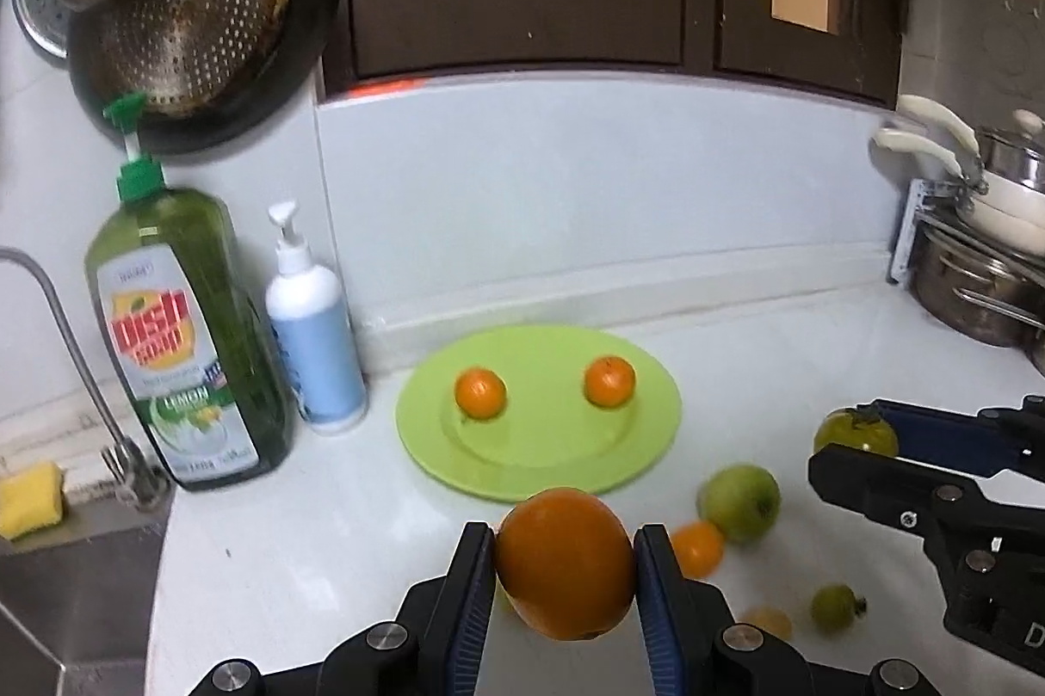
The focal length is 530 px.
From the look of it, the plate is 0.40 metres from the camera.
Seen from the camera, the green apple at (739, 497) lies at a depth of 0.30 metres.
The physical width of the orange at (562, 551) comes out to 0.03 metres.
In the depth comparison of the orange at (562, 551) and the yellow fruit at (859, 428), the closer one is the orange.
